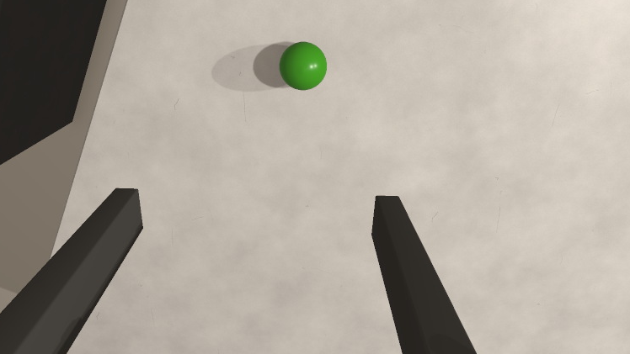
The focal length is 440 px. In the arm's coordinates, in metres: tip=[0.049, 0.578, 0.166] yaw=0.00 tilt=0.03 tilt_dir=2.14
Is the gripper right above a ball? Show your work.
Ball: at (302, 66)
Spot straight below the gripper: (292, 55)
Error right in the picture ≈ 0.009 m
Error up in the picture ≈ -0.008 m
Picture right, in the arm's axes = (cos(yaw), sin(yaw)) = (cos(0.00), sin(0.00)) = (1.000, 0.000)
Picture up, in the arm's axes = (-sin(yaw), cos(yaw)) = (0.000, 1.000)
Move = error right × picture right + error up × picture up = 0.009 × (1.000, 0.000) + (-0.008) × (0.000, 1.000) = (0.009, -0.008) m
New position = tip + move = (0.049, 0.578) + (0.009, -0.008) = (0.058, 0.570) m
Distance to move = √(0.009² + (-0.008)²) = 0.012 m
Lined up (within 0.02 m)? 0.012 < 0.02, so yes
